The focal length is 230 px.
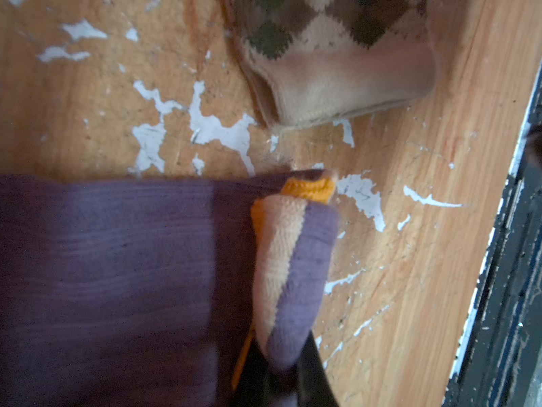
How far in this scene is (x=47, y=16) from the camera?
6.7cm

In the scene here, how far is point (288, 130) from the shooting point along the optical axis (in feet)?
0.312

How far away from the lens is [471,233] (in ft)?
0.472

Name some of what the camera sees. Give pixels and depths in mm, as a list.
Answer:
- folded yellow-edged cuff [295,247]: 64 mm

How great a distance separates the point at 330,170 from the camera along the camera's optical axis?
4.11 inches

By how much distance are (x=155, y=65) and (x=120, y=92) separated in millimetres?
14

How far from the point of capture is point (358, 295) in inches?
4.76

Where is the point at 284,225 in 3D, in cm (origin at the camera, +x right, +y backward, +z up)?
(0.4, -6.3, -0.6)

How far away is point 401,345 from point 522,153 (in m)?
0.154

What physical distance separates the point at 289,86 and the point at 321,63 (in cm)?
1.8

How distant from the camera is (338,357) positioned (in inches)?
4.84

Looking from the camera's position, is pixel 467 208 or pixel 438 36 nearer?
pixel 438 36

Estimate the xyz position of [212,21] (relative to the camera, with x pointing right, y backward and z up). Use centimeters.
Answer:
(-2.1, -8.0, 6.1)

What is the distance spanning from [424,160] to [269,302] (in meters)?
0.113

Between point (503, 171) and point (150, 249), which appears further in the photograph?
point (503, 171)

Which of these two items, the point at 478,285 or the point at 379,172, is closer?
the point at 379,172

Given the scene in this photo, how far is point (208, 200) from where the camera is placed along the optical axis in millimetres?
86

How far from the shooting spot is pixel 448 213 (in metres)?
0.134
